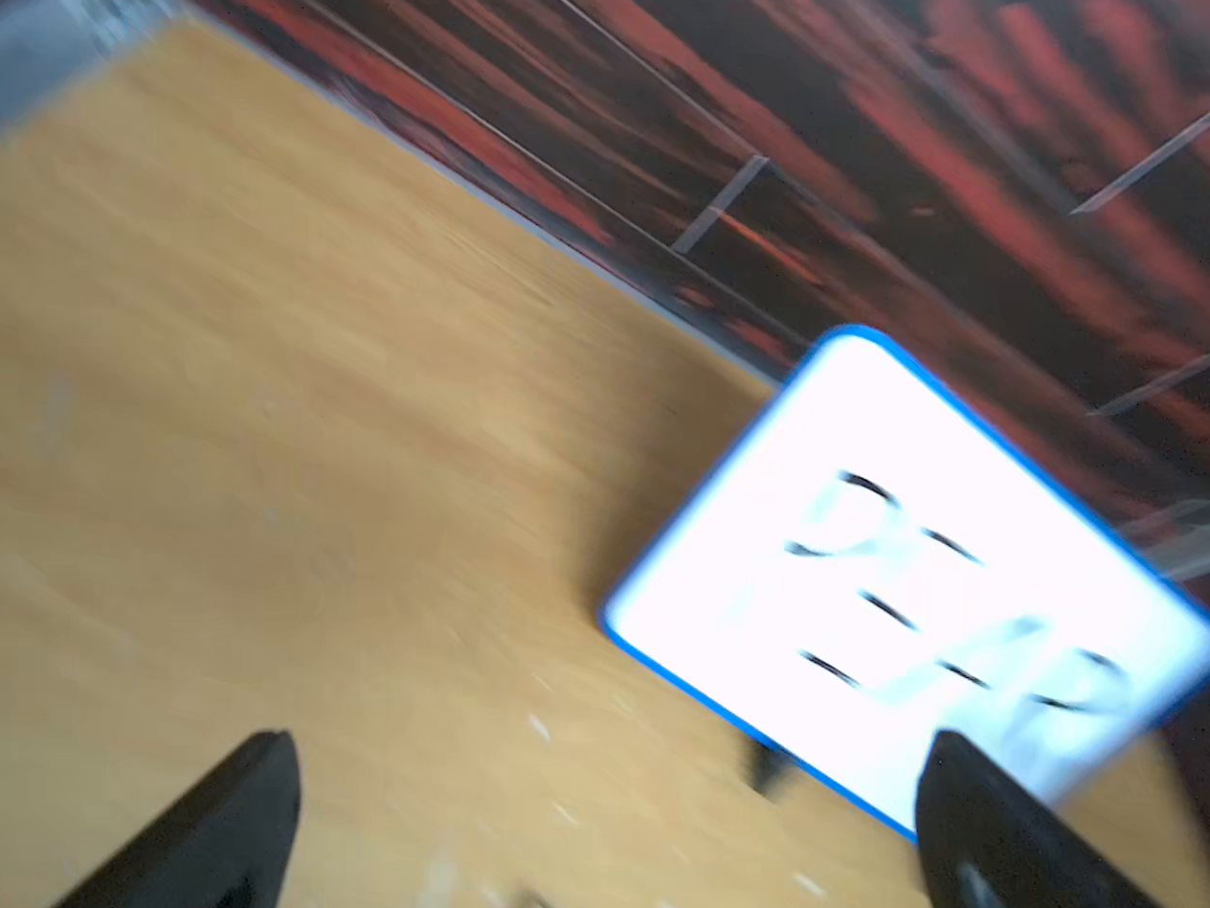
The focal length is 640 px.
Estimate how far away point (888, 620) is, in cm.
35.0
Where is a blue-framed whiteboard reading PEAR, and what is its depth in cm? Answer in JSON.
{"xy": [879, 590], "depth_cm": 34.5}
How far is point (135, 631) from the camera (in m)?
0.264
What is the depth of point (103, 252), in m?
0.342
